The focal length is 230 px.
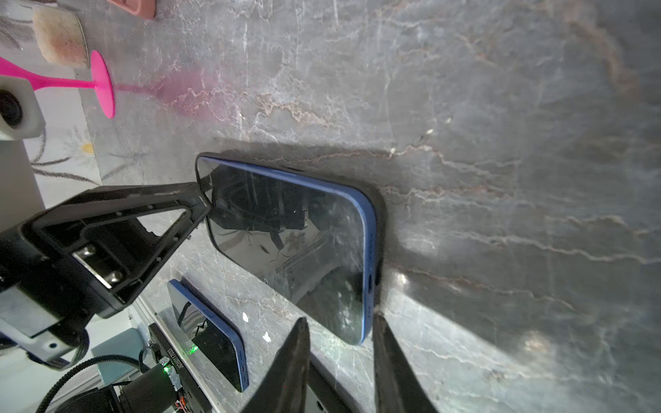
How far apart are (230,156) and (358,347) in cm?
14.2

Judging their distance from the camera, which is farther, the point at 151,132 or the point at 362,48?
the point at 151,132

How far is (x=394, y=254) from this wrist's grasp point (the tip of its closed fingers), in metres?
0.039

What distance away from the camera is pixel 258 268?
0.519ft

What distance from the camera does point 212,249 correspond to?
0.218 meters

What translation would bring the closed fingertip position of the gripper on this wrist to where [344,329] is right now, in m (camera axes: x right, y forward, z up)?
(0.004, 0.025, -0.012)

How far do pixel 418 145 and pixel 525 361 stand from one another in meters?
0.082

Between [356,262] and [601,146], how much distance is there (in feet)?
0.273

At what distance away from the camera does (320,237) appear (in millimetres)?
111

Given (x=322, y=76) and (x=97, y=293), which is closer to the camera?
(x=322, y=76)

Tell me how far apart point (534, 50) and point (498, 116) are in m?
0.017

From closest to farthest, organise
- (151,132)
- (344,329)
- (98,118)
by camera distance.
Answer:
(344,329) < (151,132) < (98,118)

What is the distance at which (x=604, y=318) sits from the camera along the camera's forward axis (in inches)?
2.69

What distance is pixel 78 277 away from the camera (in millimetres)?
138

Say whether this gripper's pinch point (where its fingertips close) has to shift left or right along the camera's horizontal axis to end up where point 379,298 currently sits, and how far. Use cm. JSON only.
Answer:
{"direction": "right", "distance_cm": 2.1}

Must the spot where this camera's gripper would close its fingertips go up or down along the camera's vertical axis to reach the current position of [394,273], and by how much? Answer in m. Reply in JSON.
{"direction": "up", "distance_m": 0.018}

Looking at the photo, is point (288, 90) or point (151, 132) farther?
point (151, 132)

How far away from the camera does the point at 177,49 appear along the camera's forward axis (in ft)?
0.574

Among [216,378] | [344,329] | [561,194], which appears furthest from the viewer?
[216,378]

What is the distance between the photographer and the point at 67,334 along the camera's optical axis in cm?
13.1

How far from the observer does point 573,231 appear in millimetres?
68

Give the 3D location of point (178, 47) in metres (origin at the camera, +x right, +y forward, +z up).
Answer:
(-0.120, 0.173, 0.105)

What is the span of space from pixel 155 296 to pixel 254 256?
37.5cm

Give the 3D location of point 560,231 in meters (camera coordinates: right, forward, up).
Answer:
(0.066, 0.070, -0.009)

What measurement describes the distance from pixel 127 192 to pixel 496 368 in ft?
0.776

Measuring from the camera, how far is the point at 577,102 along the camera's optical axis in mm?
62

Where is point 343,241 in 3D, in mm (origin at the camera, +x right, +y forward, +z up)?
(2, 102, -18)
